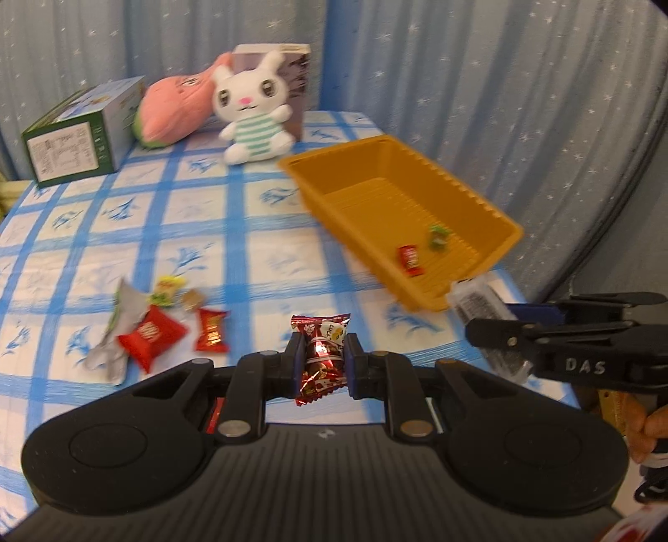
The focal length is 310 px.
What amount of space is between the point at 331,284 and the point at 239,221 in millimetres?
155

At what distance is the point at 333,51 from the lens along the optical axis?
2.116 feet

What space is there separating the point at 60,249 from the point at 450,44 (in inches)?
35.41

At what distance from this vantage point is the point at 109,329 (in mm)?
243

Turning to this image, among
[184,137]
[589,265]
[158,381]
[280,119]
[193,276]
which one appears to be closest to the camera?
[158,381]

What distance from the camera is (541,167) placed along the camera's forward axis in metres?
0.835

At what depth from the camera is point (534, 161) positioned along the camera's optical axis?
0.808 meters

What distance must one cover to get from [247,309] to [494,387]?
27.3 cm

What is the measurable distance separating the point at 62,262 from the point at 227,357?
283 mm

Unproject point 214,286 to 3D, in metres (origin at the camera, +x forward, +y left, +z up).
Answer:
(0.328, 0.122, -0.025)

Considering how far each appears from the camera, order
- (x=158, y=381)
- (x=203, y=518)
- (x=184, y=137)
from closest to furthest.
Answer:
(x=203, y=518) → (x=158, y=381) → (x=184, y=137)

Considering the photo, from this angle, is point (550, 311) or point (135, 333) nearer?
point (550, 311)

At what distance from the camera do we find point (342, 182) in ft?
1.511

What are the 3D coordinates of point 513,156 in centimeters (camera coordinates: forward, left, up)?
(81.1, -59.2, 33.9)

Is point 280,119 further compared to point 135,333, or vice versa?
point 280,119

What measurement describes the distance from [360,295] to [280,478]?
30.0 centimetres

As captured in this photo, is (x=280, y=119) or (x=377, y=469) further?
(x=280, y=119)

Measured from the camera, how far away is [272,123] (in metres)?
0.464

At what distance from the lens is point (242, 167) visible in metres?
0.492

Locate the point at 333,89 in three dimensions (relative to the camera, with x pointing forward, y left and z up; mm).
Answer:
(717, -20, 452)

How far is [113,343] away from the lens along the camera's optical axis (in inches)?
9.37

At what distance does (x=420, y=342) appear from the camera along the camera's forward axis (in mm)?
307

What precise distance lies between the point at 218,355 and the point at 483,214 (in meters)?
0.371
